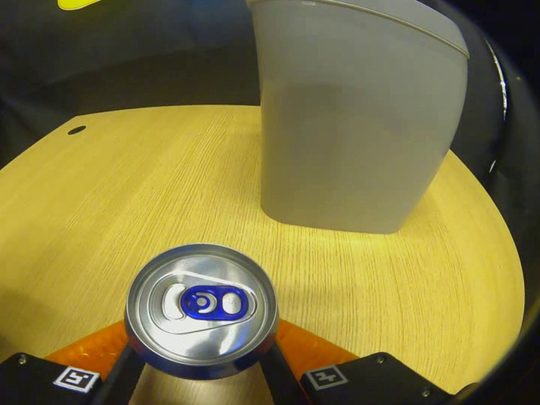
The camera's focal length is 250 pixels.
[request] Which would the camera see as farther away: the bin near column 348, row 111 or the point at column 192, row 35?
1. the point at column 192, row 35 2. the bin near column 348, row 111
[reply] 1
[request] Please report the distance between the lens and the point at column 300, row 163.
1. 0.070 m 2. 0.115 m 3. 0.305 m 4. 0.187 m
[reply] 4
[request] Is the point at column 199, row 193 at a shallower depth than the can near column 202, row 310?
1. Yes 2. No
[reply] 2
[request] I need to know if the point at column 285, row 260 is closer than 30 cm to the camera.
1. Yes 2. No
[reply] 1
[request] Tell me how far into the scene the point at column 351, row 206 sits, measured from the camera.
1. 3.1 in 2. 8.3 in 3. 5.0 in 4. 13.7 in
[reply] 2
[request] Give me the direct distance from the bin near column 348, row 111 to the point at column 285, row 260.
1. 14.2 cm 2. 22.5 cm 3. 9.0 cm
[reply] 1
